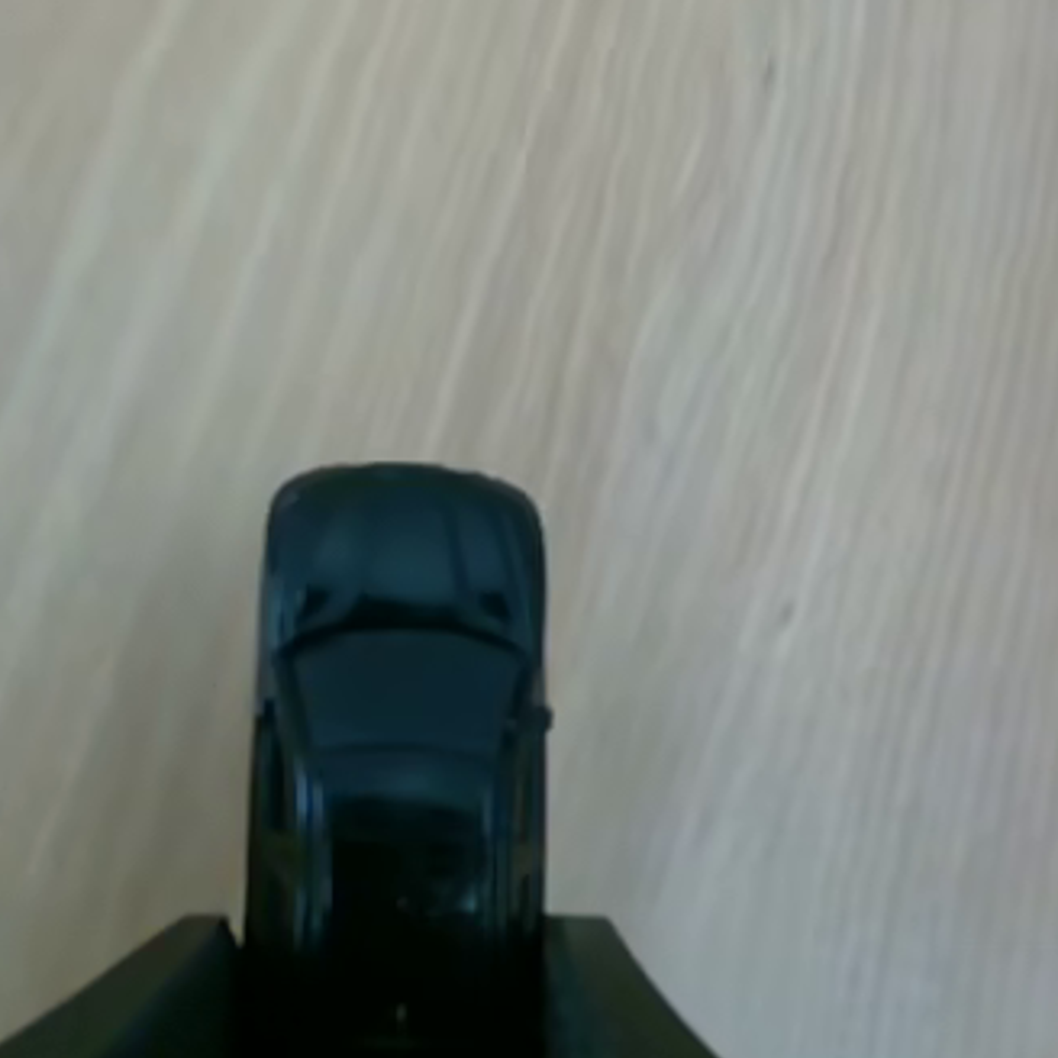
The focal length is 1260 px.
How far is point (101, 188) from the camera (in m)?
0.169
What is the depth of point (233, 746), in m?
0.155
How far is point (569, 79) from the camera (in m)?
0.186
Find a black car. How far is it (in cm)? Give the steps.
Location: (401, 698)
Opposite edges: (254, 831), (544, 836)
Apparent size = sqrt((544 - 254)^2 + (836 - 831)^2) = 290 px
Real size ≈ 2.6 cm
Distance = focal length * real size / apparent size = 1260 * 2.6 / 290 = 11.3 cm
